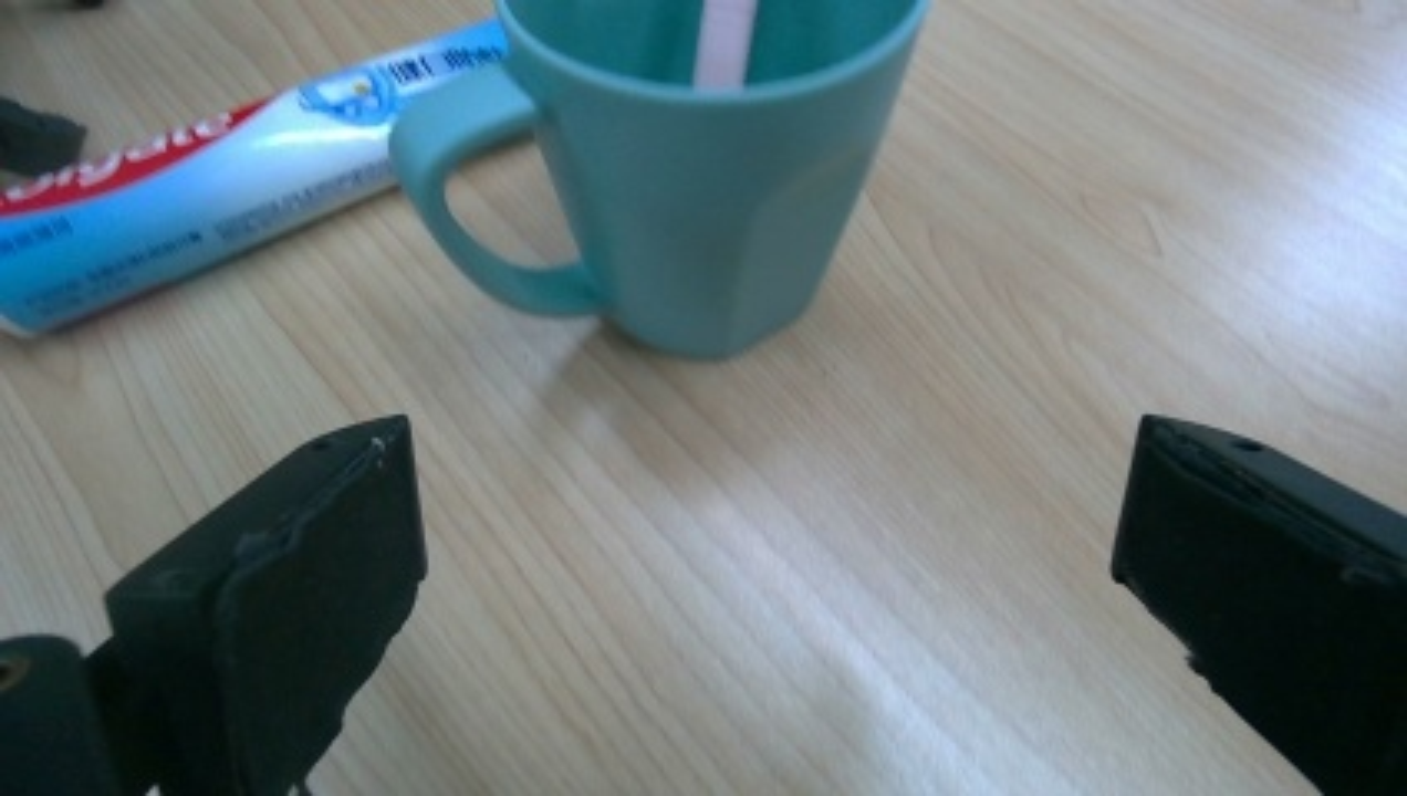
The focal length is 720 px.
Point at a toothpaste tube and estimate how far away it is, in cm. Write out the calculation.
Pixel: (154, 210)
Opposite edges: (228, 114), (271, 236)
Size in the image = sqrt((271 - 228)^2 + (236 - 114)^2) = 129 px
True size ≈ 3.8 cm
Depth = focal length * true size / size in the image = 720 * 3.8 / 129 = 21.2 cm
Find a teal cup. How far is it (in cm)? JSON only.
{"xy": [705, 174], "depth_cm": 13.9}
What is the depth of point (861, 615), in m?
0.18
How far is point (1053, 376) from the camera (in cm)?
21.2
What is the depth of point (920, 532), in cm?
19.0
